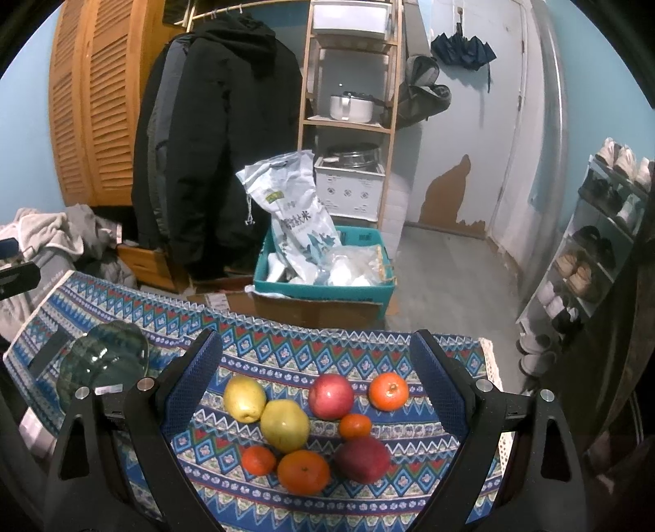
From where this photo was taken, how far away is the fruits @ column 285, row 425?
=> 28.0 cm
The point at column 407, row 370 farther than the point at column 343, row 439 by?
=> 9.3 cm
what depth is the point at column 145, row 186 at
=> 62.4 cm
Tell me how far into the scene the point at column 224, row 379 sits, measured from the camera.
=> 37.2 cm
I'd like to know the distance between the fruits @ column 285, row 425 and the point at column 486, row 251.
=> 176.3 cm
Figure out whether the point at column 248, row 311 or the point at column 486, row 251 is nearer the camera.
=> the point at column 248, row 311
